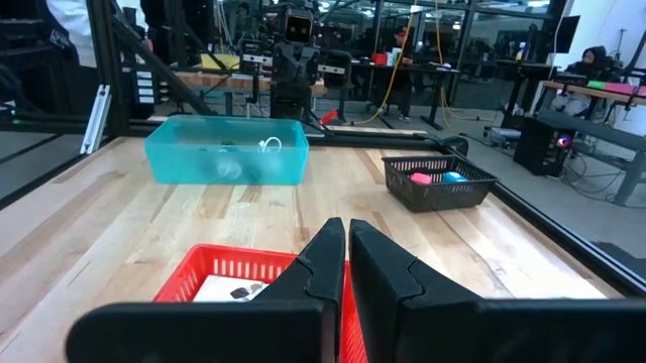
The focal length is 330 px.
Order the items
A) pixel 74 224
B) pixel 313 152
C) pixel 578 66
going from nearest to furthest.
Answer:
pixel 74 224
pixel 313 152
pixel 578 66

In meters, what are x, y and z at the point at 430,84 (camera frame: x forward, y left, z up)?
(4.683, -1.554, 1.371)

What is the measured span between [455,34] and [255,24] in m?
4.651

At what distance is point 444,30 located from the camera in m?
4.382

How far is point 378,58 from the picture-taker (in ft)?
12.953

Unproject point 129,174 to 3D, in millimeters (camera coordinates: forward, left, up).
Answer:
(530, 310, 9)

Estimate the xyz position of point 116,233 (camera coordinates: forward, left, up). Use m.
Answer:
(0.387, 0.242, -0.063)

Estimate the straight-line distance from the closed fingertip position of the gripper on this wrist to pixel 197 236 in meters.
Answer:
0.330

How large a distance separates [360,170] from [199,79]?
131.3 centimetres

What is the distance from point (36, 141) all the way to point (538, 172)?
3.634 m

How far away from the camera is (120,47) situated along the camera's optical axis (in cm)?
66.8

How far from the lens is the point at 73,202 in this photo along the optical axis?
44.2 centimetres

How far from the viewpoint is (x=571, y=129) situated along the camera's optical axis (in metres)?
2.966

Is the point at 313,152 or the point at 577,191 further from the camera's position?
the point at 577,191

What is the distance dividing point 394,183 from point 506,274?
212 millimetres

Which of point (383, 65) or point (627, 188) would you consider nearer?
point (627, 188)

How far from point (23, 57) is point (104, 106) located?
0.787 meters

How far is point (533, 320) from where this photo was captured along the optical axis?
36mm

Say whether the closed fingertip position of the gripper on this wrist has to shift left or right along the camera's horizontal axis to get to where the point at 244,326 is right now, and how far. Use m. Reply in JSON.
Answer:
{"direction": "left", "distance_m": 0.019}

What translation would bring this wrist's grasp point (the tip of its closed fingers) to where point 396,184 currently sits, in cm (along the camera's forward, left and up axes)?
(41.9, -10.9, 1.3)

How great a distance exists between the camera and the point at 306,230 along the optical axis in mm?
429

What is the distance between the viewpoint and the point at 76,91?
248.7cm

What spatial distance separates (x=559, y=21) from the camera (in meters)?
3.339

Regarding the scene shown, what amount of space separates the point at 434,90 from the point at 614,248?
306.7 centimetres

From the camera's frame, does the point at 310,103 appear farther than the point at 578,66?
No

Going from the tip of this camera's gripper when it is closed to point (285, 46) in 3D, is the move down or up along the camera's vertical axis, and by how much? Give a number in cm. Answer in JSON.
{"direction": "up", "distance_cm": 24.1}

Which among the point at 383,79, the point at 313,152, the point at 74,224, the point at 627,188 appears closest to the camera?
the point at 74,224
